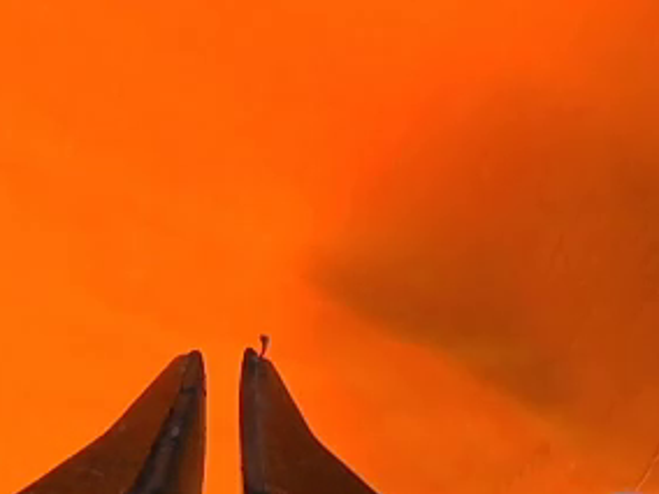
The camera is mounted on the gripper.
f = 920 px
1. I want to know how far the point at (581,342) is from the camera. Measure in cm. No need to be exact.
18 cm
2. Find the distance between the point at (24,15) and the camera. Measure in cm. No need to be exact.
15 cm
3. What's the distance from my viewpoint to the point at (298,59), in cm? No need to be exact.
15 cm
